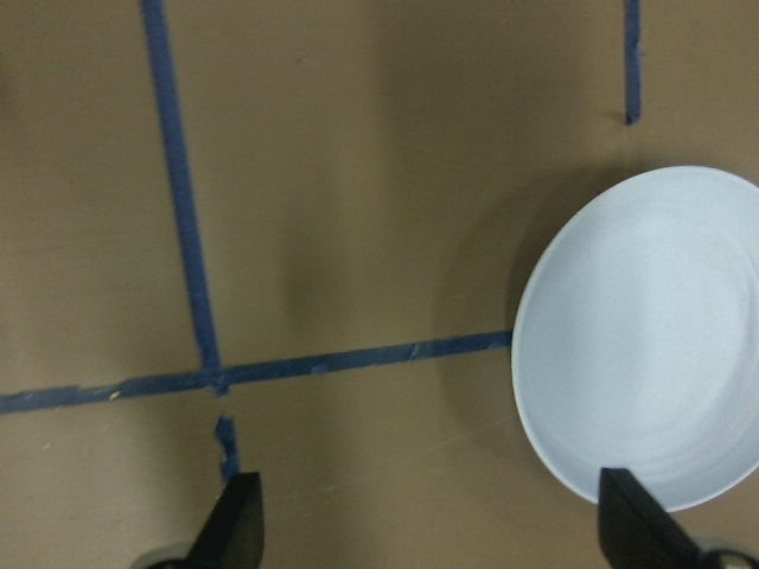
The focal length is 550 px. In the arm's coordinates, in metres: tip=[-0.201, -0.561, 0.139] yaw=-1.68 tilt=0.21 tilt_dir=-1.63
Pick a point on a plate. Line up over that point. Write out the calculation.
Plate: pixel (636, 355)
Where the gripper would land: (354, 369)
Gap right in the picture ≈ 0.170 m
Gap up in the picture ≈ -0.003 m
Picture right, in the arm's axes = (cos(yaw), sin(yaw)) = (cos(-1.68), sin(-1.68)) = (-0.109, -0.994)
Picture up, in the arm's axes = (-sin(yaw), cos(yaw)) = (0.994, -0.109)
Move = gap right × picture right + gap up × picture up = 0.170 × (-0.109, -0.994) + (-0.003) × (0.994, -0.109) = (-0.022, -0.169) m
New position = tip + move = (-0.201, -0.561) + (-0.022, -0.169) = (-0.223, -0.730) m
Length of the move = √((-0.022)² + (-0.169)²) = 0.170 m
Already lined up (within 0.02 m)? 0.170 ≥ 0.02, so no
